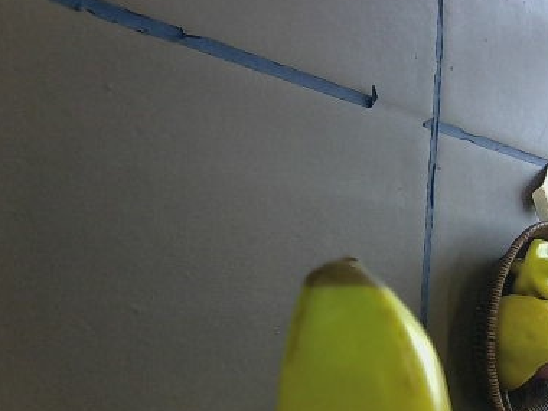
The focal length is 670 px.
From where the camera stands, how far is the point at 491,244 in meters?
0.658

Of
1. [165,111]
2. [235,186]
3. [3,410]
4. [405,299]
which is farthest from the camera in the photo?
[405,299]

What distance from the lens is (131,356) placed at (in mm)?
385

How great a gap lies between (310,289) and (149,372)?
213mm

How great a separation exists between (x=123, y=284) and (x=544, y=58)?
569mm

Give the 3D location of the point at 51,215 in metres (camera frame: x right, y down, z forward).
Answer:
(-0.113, 0.006, 0.357)

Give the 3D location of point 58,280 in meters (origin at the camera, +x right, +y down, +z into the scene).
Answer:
(-0.111, 0.039, 0.358)

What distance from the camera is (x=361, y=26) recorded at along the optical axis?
0.526 meters

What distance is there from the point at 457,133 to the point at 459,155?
0.066ft

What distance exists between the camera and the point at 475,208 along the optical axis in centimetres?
63.7

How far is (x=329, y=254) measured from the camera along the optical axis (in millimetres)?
497

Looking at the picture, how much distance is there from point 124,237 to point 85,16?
11.9 centimetres

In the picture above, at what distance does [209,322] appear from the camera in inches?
16.62

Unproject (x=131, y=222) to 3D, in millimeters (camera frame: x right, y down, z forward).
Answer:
(-79, 10, 388)

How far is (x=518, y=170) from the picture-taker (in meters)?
0.697

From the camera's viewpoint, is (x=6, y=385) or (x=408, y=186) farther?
(x=408, y=186)

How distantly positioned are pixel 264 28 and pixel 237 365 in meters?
0.224

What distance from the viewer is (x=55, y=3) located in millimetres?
362

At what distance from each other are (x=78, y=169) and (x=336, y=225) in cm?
20.5

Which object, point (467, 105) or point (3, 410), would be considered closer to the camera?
point (3, 410)

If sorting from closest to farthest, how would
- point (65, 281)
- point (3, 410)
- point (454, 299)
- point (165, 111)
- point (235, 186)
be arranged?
point (3, 410), point (65, 281), point (165, 111), point (235, 186), point (454, 299)

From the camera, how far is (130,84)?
0.390 meters

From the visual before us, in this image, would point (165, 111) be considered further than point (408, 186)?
No
